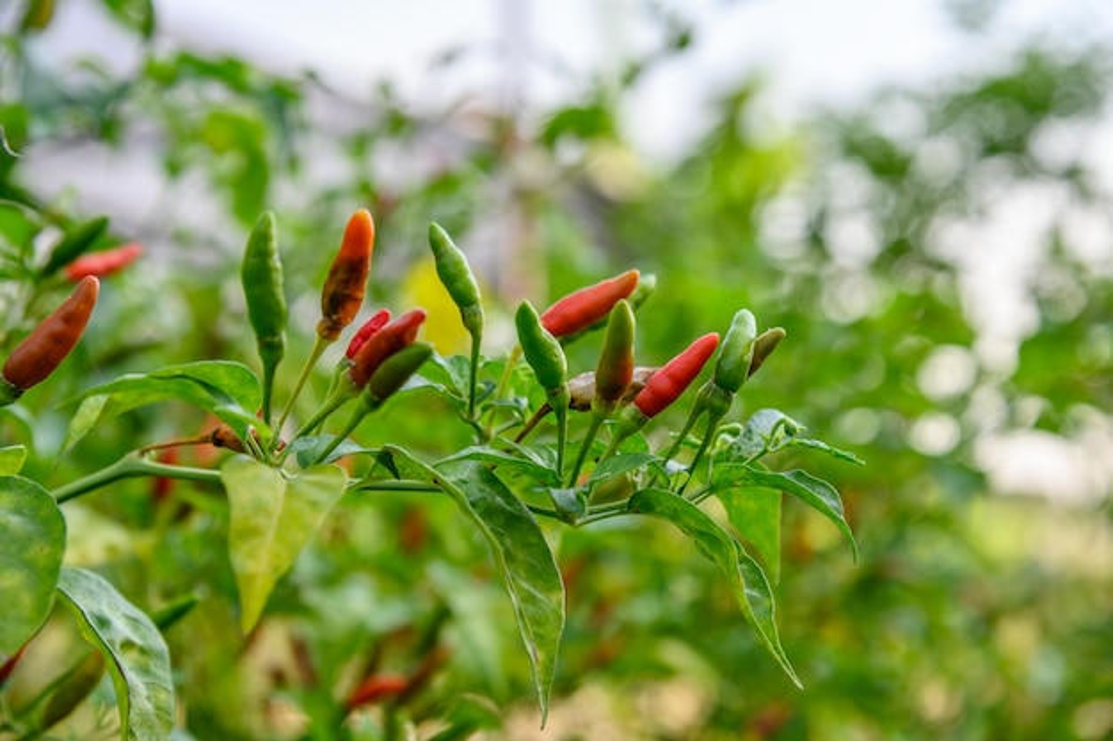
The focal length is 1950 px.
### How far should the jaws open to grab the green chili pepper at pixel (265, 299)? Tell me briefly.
Probably around 8 mm.

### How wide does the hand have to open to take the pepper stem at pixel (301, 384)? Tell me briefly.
Around 2 mm, I'd say.

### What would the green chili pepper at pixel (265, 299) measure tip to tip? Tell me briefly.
Looks like 43 mm.

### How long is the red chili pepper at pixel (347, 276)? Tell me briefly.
Estimated 29 mm.

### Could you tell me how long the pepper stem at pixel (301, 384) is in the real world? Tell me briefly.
Roughly 27 mm at its longest.

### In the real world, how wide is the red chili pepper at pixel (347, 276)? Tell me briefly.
I'd put it at 8 mm.

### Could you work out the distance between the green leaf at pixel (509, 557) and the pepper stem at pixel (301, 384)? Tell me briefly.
56 mm

